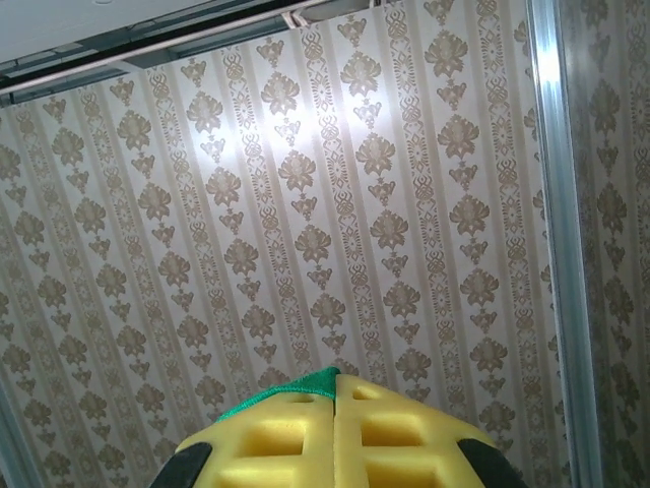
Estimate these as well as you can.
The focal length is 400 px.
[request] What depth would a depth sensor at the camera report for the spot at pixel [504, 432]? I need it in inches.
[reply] Approx. 30.3 in
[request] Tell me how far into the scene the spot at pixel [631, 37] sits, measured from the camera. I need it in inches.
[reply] Approx. 17.4 in
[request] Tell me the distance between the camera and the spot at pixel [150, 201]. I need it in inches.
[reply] Approx. 29.6 in
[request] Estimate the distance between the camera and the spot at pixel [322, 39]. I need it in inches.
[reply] Approx. 25.8 in
